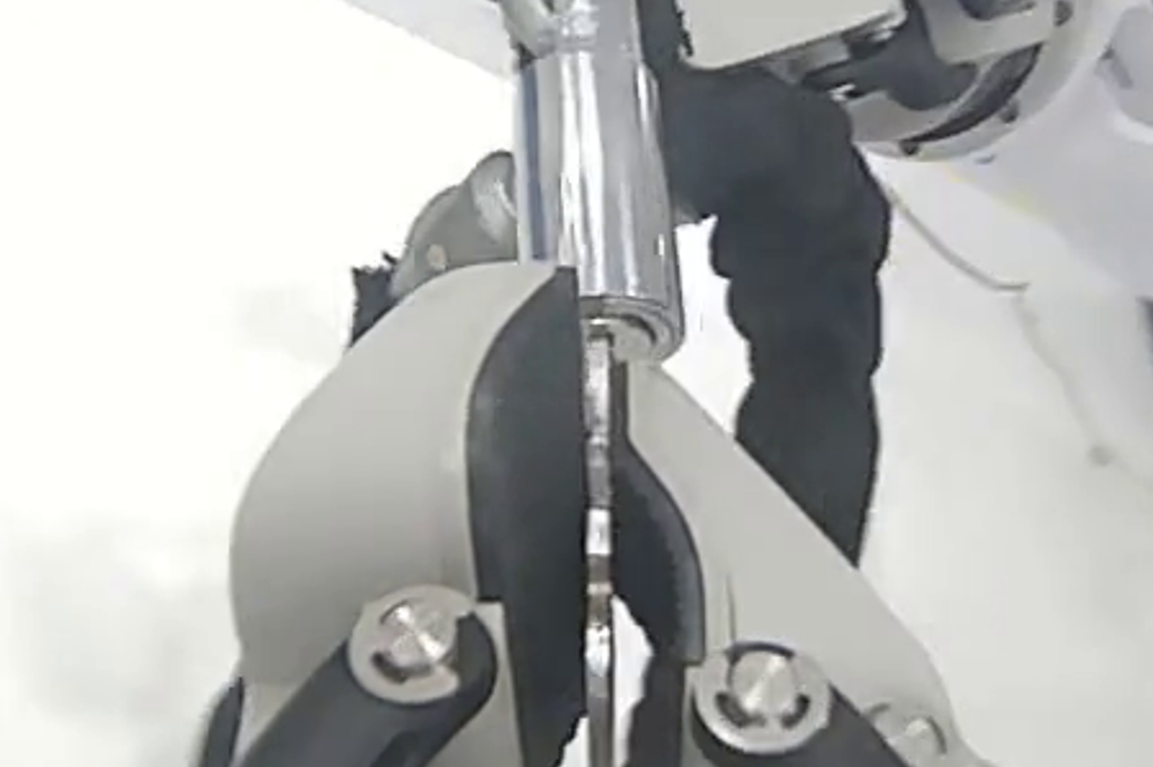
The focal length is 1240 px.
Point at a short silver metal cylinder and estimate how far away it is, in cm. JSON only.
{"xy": [590, 150], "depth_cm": 14.5}
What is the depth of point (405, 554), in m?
0.101
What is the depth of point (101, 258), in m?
0.455
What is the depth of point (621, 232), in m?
0.139
